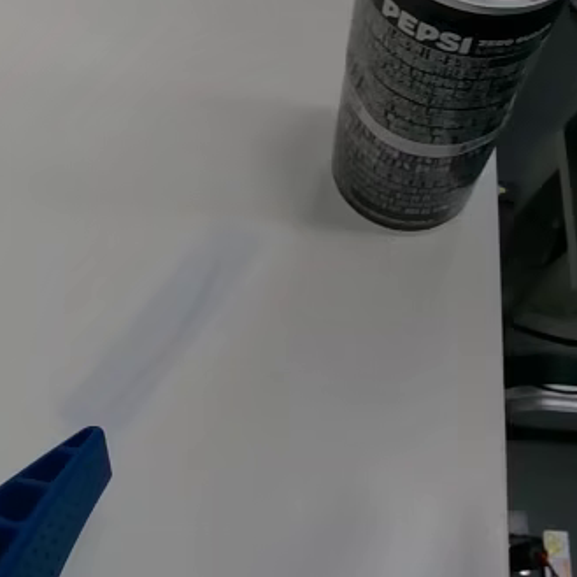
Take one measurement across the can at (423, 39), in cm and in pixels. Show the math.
Actual size ≈ 4.8 cm
Endpoints: (355, 8), (521, 84)
Apparent size = √((521 − 355)² + (84 − 8)²) = 183 px
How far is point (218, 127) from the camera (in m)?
0.253
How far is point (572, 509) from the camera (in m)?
0.868
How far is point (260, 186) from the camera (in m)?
0.243
